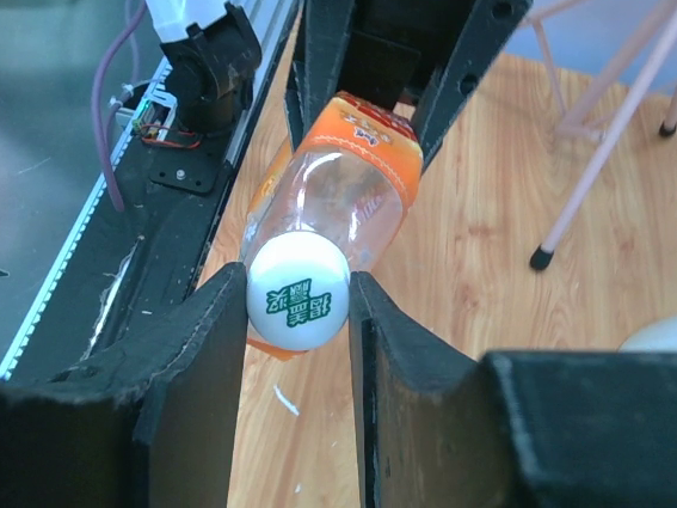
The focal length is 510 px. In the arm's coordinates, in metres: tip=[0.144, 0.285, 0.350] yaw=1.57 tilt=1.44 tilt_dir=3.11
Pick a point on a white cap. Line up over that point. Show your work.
White cap: pixel (296, 283)
Going straight down, the gripper lands at: (298, 280)
Error right in the image: about -0.001 m
Error up in the image: about -0.004 m
Image right, in the arm's axes = (cos(yaw), sin(yaw)) = (cos(1.57), sin(1.57)) = (0.001, 1.000)
Image up, in the arm's axes = (-sin(yaw), cos(yaw)) = (-1.000, 0.001)
Move = error right * image right + error up * image up = -0.001 * (0.001, 1.000) + (-0.004) * (-1.000, 0.001) = (0.004, -0.001) m
New position = tip + move = (0.144, 0.285) + (0.004, -0.001) = (0.148, 0.284) m
Distance to move = sqrt(0.004^2 + (-0.001)^2) = 0.004 m
Lined up before moving (within 0.02 m)? 0.004 < 0.02, so yes
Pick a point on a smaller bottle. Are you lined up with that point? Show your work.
Smaller bottle: pixel (339, 190)
Going straight down, the gripper lands at: (298, 280)
Error right in the image: about 0.014 m
Error up in the image: about 0.036 m
Image right, in the arm's axes = (cos(yaw), sin(yaw)) = (cos(1.57), sin(1.57)) = (0.001, 1.000)
Image up, in the arm's axes = (-sin(yaw), cos(yaw)) = (-1.000, 0.001)
Move = error right * image right + error up * image up = 0.014 * (0.001, 1.000) + 0.036 * (-1.000, 0.001) = (-0.036, 0.014) m
New position = tip + move = (0.144, 0.285) + (-0.036, 0.014) = (0.108, 0.299) m
Distance to move = sqrt((-0.036)^2 + 0.014^2) = 0.039 m
Lined up (within 0.02 m)? 0.039 >= 0.02, so no
